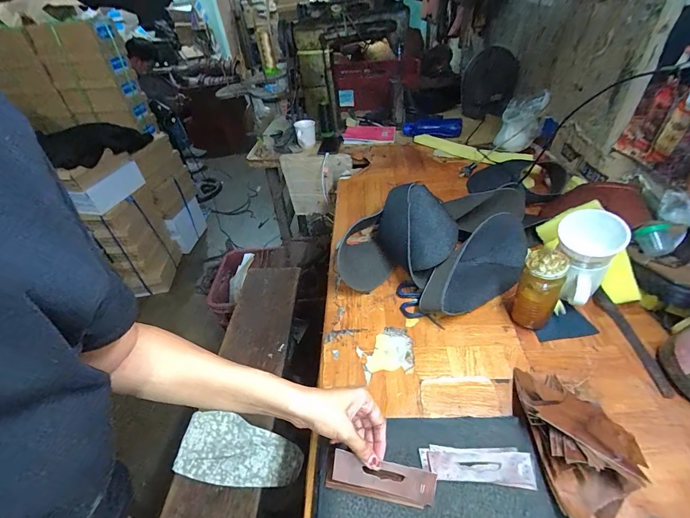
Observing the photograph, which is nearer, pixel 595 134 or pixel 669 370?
pixel 669 370

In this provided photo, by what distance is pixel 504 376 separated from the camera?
20.71 inches

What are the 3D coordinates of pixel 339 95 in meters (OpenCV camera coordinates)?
(-0.025, -0.809, 1.621)

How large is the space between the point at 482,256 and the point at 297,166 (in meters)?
0.83

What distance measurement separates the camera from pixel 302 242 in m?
1.46

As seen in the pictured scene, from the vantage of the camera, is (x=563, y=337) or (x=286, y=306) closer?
(x=563, y=337)

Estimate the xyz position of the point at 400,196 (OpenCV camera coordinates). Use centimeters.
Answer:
(13.3, -15.1, 78.9)

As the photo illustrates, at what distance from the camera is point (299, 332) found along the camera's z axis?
1288 mm

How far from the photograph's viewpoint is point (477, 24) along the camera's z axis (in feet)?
6.07

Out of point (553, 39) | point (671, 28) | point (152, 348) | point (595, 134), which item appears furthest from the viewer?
point (553, 39)

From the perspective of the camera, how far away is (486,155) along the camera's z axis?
0.99 meters

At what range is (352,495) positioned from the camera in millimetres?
405

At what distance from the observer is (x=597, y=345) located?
0.55 m

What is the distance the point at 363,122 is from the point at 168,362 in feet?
4.46

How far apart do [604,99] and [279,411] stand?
1.01 m

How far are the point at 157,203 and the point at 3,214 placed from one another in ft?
6.54

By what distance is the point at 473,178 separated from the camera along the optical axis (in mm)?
975

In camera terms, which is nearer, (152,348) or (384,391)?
(152,348)

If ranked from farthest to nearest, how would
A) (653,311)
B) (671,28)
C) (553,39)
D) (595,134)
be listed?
(553,39), (595,134), (671,28), (653,311)

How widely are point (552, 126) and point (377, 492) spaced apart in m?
1.12

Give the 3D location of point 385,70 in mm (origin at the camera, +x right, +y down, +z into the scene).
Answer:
(257, -1198, 2083)

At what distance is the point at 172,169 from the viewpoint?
2018mm

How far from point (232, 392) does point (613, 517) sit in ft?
1.54
